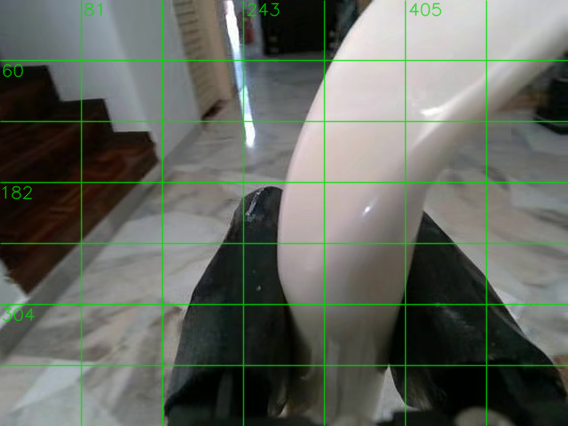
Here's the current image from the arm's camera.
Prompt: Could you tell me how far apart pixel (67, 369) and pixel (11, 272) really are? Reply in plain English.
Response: Measured in 3D, the distance from pixel (67, 369) to pixel (11, 272) is 12.4 inches.

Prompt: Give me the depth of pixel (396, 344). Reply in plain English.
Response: From where the picture was taken, pixel (396, 344) is about 2.5 inches away.

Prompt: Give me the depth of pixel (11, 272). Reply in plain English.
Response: From where the picture was taken, pixel (11, 272) is about 38.8 inches away.

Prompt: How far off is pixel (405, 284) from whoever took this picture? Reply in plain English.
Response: The camera's distance to pixel (405, 284) comes out to 2.4 inches.

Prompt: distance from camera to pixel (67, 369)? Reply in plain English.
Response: The distance between the lens and pixel (67, 369) is 36.3 inches.

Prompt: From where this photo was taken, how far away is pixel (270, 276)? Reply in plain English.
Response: Along the camera's viewing axis, pixel (270, 276) is 2.3 inches out.

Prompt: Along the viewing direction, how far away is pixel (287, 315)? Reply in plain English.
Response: Looking through the camera, pixel (287, 315) is about 2.4 inches away.

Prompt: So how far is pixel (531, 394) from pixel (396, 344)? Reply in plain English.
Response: Straight-line distance, pixel (531, 394) to pixel (396, 344): 1.1 inches.

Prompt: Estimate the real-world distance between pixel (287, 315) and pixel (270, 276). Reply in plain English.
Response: The straight-line distance between pixel (287, 315) and pixel (270, 276) is 0.3 inches.

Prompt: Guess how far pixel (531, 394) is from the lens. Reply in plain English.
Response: The camera is separated from pixel (531, 394) by 2.6 inches.

